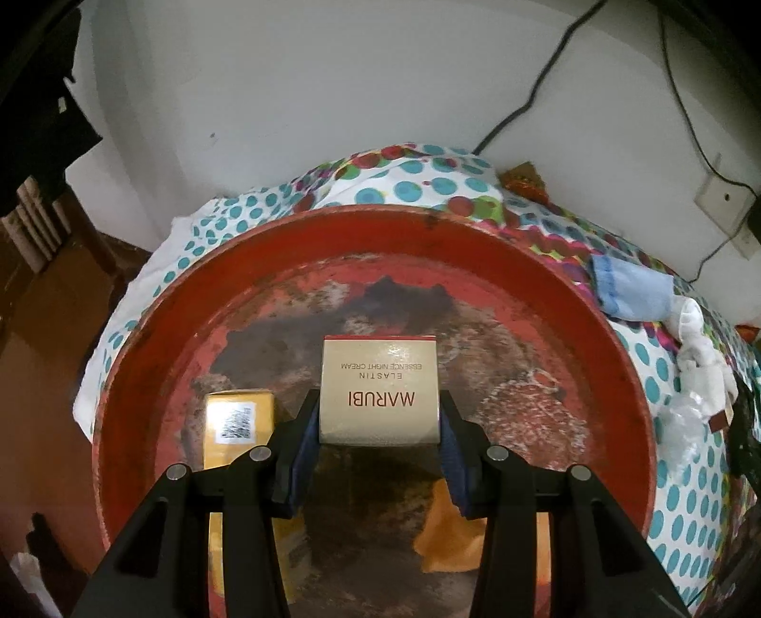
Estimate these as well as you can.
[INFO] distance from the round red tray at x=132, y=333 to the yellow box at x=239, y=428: 10.1 cm
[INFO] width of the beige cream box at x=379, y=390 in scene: 4.5 cm
